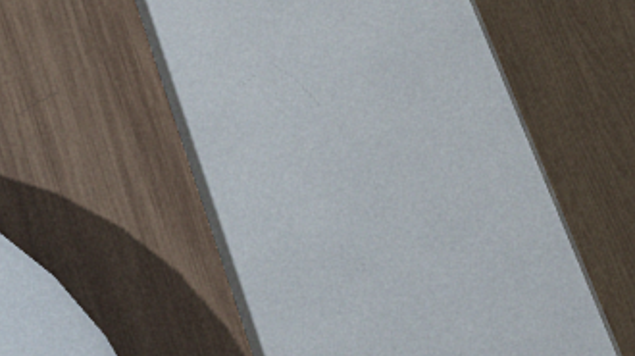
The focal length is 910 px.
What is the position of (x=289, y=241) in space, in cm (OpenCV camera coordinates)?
(-0.7, 1.7, 24.5)

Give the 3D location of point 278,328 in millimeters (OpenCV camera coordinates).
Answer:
(-10, 40, 241)

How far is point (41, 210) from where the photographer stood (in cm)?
24.4

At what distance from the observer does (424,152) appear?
249mm

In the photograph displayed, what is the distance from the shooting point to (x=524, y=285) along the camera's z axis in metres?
0.24

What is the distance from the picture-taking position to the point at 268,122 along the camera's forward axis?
25.0 cm

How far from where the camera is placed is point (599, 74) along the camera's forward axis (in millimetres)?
872

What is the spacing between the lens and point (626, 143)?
0.86 meters

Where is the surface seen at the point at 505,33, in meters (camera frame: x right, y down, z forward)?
(0.183, -0.141, 0.878)

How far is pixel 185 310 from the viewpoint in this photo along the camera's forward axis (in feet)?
0.79

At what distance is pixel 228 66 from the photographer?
9.94 inches

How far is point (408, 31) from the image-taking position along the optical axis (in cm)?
25.4
